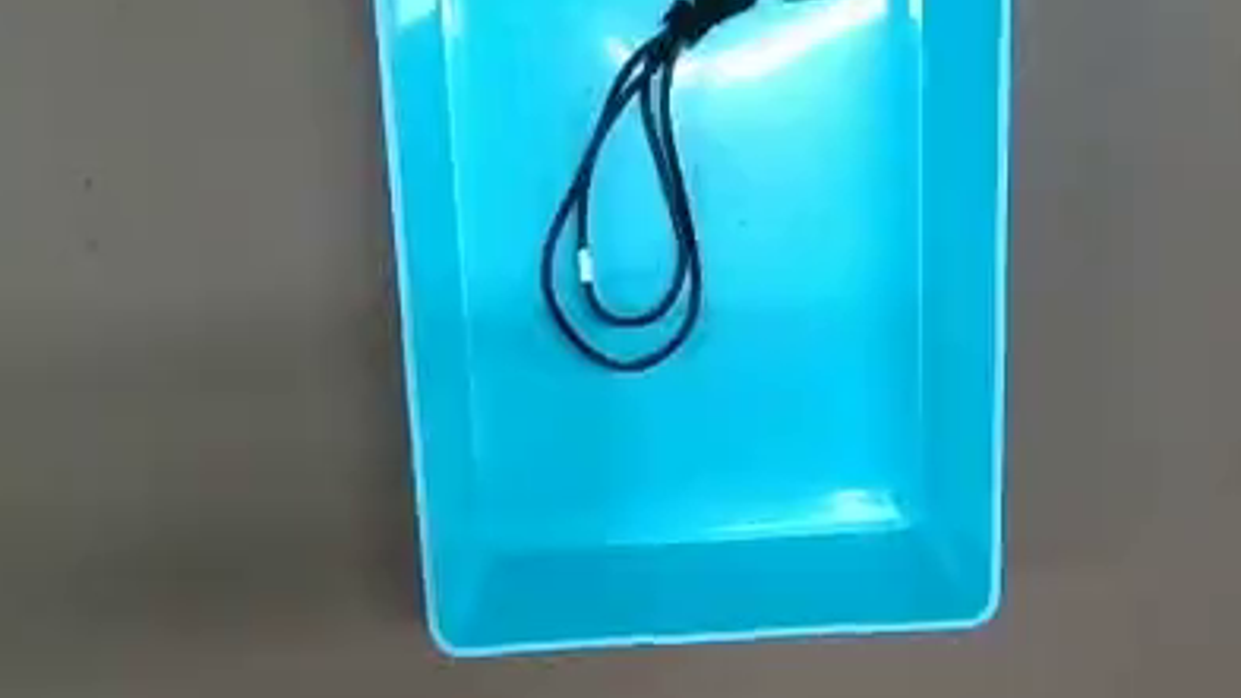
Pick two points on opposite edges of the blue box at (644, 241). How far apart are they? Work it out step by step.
Physical span ≈ 24.3 cm
Edge pixels: (397, 247), (1006, 234)
Apparent span = √((1006 − 397)² + (247 − 234)²) = 609 px
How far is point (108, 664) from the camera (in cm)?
60.5
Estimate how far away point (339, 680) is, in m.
0.614
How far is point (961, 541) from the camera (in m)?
0.553
